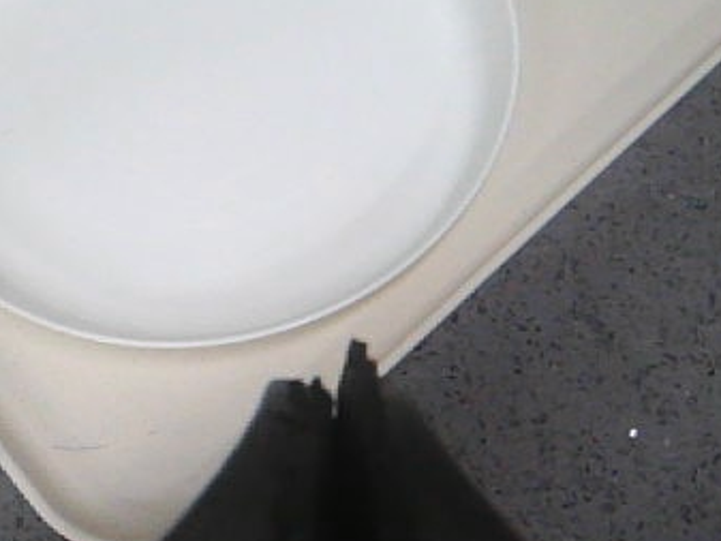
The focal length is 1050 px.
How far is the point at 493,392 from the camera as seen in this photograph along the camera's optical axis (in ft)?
0.914

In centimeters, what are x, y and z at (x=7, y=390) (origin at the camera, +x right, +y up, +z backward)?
(-9.3, -3.1, -27.8)

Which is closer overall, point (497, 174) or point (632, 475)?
point (632, 475)

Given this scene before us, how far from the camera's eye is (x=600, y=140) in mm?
305

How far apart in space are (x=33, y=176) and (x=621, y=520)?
0.186m

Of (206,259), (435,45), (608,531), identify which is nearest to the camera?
(608,531)

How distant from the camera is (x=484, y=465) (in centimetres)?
27.1

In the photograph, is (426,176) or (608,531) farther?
(426,176)

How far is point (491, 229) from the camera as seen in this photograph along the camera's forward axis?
0.294 meters

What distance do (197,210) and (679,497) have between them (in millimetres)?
148

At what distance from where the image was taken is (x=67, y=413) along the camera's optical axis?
0.904ft

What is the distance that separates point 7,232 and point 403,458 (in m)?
0.224

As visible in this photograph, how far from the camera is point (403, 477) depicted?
94 mm

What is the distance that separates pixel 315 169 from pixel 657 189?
9.8 cm

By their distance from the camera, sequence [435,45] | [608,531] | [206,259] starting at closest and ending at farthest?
1. [608,531]
2. [206,259]
3. [435,45]

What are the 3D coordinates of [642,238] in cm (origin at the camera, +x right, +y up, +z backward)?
(7.9, 0.9, -29.5)

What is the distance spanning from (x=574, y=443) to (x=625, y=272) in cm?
5.1

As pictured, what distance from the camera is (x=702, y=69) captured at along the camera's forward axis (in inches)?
12.15

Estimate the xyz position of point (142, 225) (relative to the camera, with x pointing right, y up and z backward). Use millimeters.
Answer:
(-62, 13, -295)

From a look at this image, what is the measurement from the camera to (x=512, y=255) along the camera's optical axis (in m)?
0.293

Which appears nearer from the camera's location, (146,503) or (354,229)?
(146,503)

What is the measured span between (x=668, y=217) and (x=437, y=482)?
0.221 m

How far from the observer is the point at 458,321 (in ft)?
0.940
